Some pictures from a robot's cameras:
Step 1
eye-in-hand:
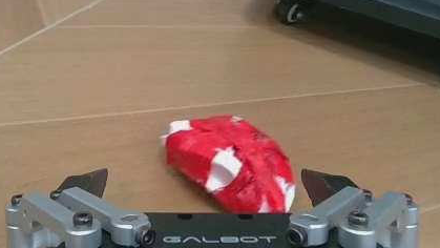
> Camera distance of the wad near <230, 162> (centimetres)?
24.0 centimetres
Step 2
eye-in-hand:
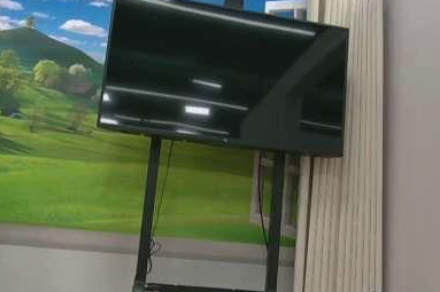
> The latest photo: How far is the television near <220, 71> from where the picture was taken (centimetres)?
178.1 centimetres
